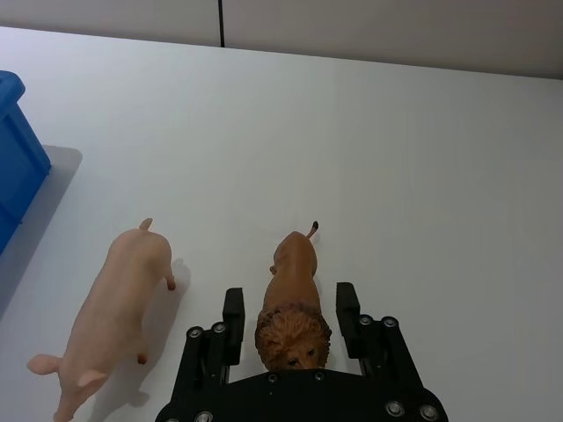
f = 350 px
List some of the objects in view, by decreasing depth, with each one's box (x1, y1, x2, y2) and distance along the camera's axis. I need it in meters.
- pink pig figurine: [27, 219, 176, 422]; 0.157 m
- brown lion figurine: [255, 222, 332, 371]; 0.135 m

